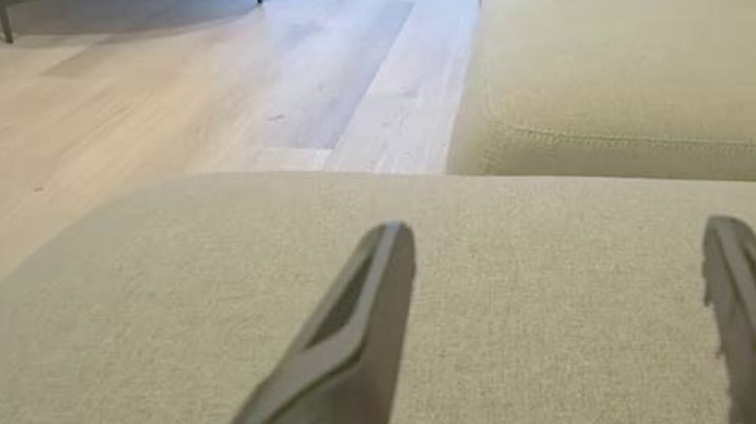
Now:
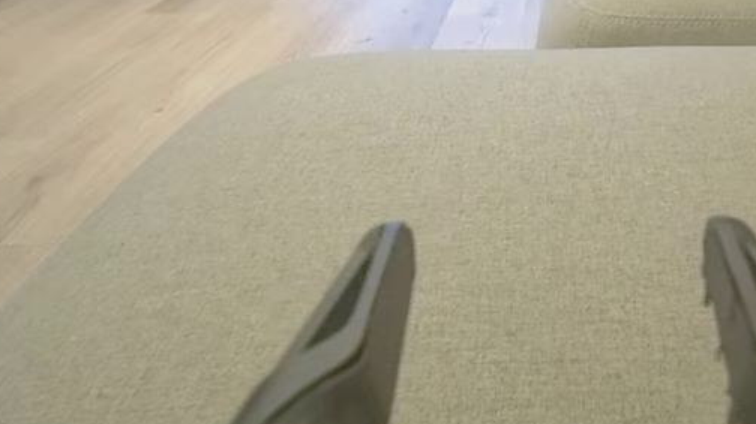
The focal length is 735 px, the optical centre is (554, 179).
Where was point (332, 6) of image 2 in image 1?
[244, 78]
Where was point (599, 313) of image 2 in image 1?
out of view
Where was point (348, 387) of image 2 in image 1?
on the gripper
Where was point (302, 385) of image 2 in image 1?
on the gripper
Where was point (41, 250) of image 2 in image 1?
out of view
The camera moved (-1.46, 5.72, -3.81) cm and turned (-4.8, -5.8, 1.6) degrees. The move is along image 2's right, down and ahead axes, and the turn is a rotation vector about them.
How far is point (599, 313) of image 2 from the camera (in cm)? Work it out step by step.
Match in image 1: out of view, so can't triangulate
Estimated depth ≈ 28.0 cm
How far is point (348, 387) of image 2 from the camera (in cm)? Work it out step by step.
Match in image 1: it moves with the camera, so can't triangulate
Estimated depth ≈ 7.8 cm
